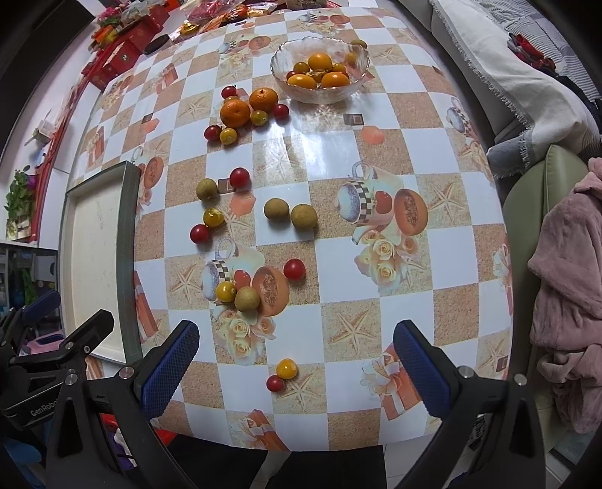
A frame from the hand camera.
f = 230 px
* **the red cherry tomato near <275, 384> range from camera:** 219 mm
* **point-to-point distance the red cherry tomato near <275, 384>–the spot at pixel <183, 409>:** 159 mm
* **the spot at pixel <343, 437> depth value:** 214 mm
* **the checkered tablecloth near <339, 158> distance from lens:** 247 mm
